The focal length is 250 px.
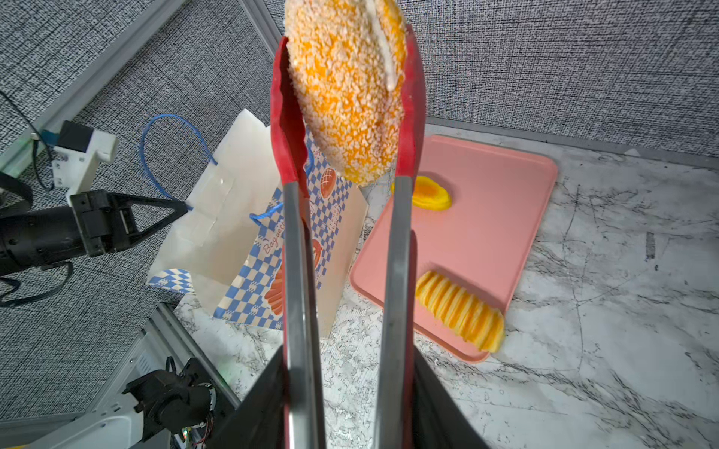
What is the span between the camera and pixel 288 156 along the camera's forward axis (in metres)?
0.096

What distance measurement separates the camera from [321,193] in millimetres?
409

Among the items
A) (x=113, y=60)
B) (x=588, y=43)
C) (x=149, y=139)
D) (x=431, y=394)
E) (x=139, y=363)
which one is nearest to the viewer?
(x=431, y=394)

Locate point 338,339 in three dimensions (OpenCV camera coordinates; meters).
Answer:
(-0.020, 0.222, 0.481)

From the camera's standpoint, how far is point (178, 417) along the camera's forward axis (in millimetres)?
429

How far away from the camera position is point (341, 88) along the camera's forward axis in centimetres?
10.5

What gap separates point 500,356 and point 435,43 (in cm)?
55.2

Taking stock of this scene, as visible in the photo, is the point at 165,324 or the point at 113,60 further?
the point at 165,324

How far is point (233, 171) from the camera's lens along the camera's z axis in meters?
0.418

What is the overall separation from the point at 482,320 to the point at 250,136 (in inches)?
17.81

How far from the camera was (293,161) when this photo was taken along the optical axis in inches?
3.84

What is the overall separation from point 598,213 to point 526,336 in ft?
0.754

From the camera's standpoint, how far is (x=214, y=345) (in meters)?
0.577

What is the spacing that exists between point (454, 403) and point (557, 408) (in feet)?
1.377

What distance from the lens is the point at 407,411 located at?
0.228 feet

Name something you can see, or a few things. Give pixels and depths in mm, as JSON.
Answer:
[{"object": "bun", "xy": [350, 85], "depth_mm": 103}]

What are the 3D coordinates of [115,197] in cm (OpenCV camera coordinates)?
(-28.1, -2.1, 30.2)

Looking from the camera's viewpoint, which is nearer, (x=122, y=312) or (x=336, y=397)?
(x=336, y=397)
